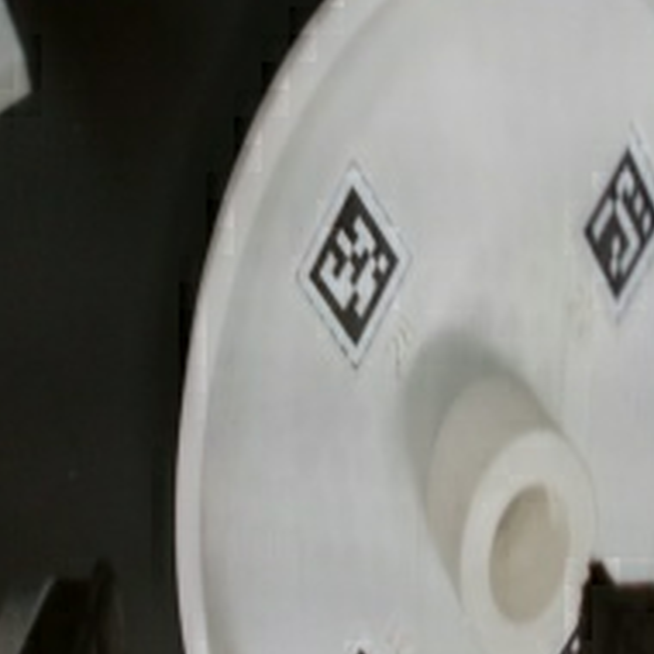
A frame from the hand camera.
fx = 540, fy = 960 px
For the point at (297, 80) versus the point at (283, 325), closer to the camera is the point at (297, 80).
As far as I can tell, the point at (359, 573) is 18.2 cm from the camera.
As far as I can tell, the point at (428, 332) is 17.3 cm from the camera.
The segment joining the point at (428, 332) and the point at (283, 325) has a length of 4.6 cm.
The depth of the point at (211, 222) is 16.0 cm.
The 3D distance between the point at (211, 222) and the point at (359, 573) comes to 8.1 cm.
